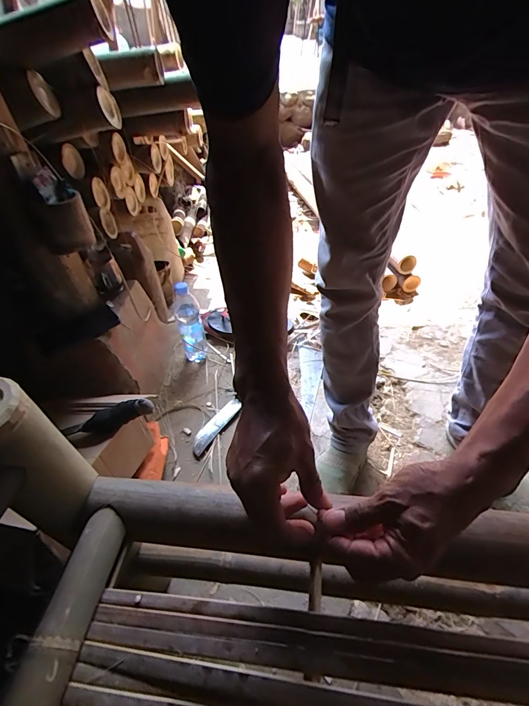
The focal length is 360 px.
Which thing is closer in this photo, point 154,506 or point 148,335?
point 154,506

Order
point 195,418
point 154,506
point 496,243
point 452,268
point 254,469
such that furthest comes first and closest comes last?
point 452,268 > point 195,418 > point 496,243 > point 154,506 > point 254,469

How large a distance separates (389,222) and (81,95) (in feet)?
2.146

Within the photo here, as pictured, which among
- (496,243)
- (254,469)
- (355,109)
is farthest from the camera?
(496,243)

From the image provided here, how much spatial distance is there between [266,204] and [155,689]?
42.3 centimetres

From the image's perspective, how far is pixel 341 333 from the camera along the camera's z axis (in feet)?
2.034

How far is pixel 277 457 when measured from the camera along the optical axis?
30.1cm

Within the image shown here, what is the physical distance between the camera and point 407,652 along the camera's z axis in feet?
0.963

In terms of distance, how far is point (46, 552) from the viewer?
508 mm

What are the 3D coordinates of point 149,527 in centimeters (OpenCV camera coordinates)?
(-12.4, 18.7, 38.3)

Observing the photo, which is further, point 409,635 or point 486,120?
point 486,120

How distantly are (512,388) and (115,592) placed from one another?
1.291 feet

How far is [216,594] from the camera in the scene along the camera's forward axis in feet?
2.000

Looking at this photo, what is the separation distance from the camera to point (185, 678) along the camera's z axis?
289 millimetres

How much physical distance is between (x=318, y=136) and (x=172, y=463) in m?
0.673

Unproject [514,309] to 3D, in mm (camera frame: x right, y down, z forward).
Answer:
(380, -66, 544)

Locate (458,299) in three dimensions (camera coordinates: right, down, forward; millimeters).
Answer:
(1026, -283, 1892)

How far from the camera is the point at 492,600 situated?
452 millimetres

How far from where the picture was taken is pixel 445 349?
1.047 meters

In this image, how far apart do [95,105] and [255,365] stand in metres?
0.716

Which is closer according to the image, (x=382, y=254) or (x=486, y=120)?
(x=486, y=120)

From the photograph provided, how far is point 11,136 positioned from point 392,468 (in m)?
0.974

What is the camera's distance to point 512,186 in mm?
455
